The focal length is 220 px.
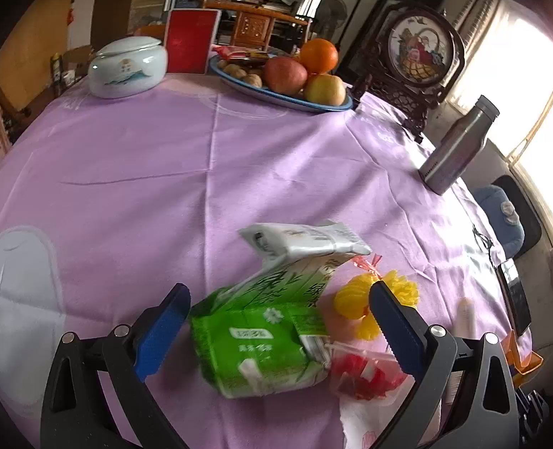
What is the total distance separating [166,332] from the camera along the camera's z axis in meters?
0.079

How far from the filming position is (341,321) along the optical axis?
0.469 feet

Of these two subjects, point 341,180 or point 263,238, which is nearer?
point 263,238

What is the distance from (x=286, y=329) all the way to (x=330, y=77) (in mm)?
399

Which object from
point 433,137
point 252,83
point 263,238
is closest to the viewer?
point 263,238

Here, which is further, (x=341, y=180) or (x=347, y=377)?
(x=341, y=180)

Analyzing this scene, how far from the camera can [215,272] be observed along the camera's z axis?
0.457 feet

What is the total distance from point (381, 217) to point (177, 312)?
0.713 feet

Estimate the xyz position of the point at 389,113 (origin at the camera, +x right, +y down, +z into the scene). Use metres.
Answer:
(0.355, -0.349, 0.563)

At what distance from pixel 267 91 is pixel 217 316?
318mm

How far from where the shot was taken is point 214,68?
314 millimetres

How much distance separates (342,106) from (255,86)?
0.167 metres

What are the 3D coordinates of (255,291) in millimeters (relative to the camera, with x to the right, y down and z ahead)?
(-10, 32, 101)

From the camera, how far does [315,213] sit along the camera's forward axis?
19.8cm

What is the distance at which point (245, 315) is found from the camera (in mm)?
119

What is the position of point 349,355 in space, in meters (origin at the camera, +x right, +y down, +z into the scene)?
(0.039, 0.071, 0.099)

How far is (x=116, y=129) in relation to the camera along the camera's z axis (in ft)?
0.629

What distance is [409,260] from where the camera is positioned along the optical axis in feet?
0.656

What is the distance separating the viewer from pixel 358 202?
227mm

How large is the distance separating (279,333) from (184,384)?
0.065m

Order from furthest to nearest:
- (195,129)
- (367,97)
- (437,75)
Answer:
(367,97), (437,75), (195,129)

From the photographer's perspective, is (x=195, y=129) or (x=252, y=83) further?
(x=252, y=83)

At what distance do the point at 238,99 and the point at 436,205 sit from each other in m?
0.362
